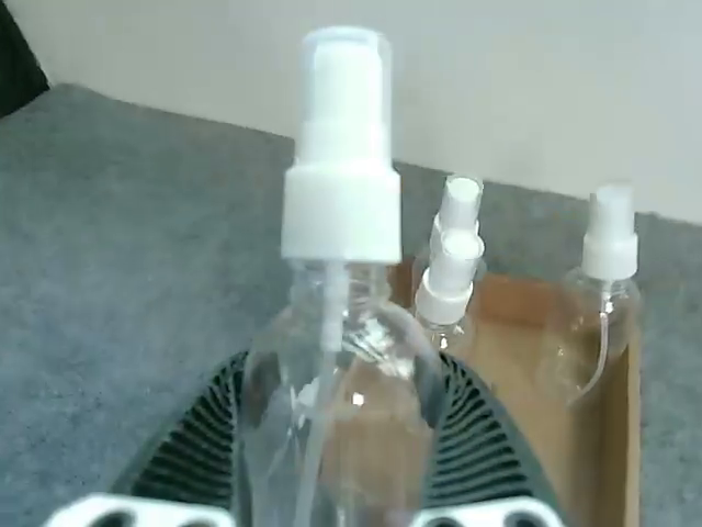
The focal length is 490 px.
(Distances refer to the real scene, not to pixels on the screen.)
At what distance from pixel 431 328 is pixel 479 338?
11.7cm

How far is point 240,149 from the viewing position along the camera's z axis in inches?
19.29

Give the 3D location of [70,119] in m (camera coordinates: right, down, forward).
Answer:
(-0.327, -0.162, 0.554)

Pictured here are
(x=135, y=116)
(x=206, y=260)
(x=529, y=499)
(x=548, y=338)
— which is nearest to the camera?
(x=529, y=499)

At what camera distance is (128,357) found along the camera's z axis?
0.342 meters

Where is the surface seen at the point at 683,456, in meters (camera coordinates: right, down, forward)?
(0.174, 0.104, 0.269)

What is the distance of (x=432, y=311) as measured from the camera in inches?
8.30

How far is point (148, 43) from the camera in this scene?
48.9cm

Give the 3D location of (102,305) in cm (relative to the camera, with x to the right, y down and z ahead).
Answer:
(-19.6, 3.1, 37.4)

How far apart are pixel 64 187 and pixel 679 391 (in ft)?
1.729

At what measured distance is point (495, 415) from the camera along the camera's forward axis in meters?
0.096

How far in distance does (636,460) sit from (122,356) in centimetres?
31.6

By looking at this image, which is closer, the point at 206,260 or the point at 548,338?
the point at 548,338

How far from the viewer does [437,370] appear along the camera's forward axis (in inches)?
4.57

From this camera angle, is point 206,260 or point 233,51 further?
point 233,51

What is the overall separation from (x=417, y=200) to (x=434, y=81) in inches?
3.72

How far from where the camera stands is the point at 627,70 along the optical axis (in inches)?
12.77

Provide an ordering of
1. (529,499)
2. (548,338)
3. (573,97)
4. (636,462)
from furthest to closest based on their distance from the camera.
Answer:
1. (573,97)
2. (548,338)
3. (636,462)
4. (529,499)

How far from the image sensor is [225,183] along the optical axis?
456 mm

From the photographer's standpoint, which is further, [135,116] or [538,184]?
[135,116]

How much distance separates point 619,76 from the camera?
32.9 cm

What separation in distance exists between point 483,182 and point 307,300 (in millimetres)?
345

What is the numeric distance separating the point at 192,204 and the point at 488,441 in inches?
15.77
